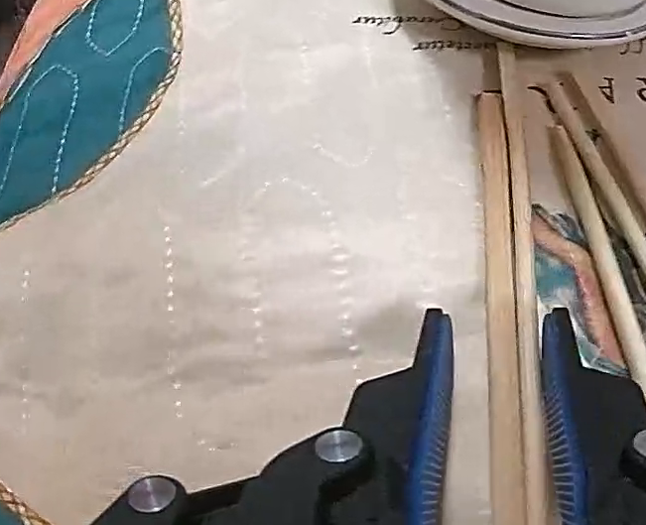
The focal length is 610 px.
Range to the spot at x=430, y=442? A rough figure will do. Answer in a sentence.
The depth is 9 centimeters.
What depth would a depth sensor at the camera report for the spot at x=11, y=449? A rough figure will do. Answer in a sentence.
That's 12 centimeters.
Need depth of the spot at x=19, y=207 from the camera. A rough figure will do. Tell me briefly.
Somewhere near 15 centimeters.
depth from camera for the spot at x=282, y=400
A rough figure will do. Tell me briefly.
Estimated at 13 centimeters.
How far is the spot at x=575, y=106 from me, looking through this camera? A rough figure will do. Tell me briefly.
Approximately 17 centimeters.
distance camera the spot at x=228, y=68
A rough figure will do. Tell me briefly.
Somewhere near 18 centimeters.
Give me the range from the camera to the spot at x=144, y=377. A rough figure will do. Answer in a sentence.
I'd estimate 13 centimeters.
